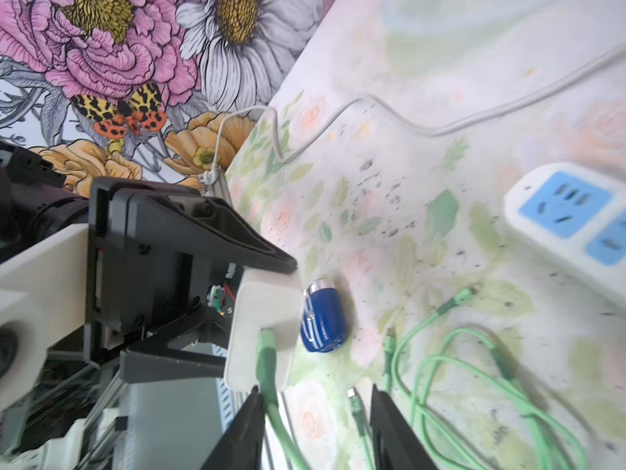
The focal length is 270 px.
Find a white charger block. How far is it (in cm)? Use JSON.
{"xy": [268, 297], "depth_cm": 12.5}
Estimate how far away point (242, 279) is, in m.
0.127
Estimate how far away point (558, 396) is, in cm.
17.3
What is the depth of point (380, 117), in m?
0.351
